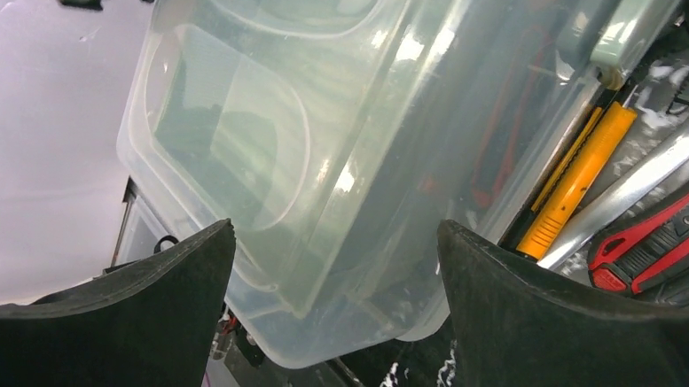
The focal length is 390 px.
The lateral move that lines the hand up with the red-and-black knife @ <654, 245> is 8 in to the right.
Relative to the camera, the red-and-black knife @ <654, 245> sits at a depth of 9 in.
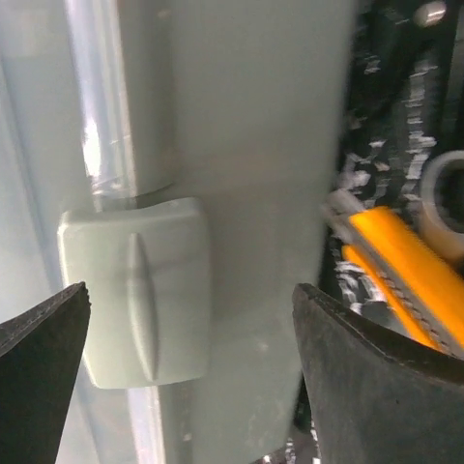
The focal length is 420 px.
The lateral move that lines the hand up with the orange knife @ <443, 300> is 4 in to the right.
Relative to the camera, the latch @ <137, 290> sits at a depth of 7 in.
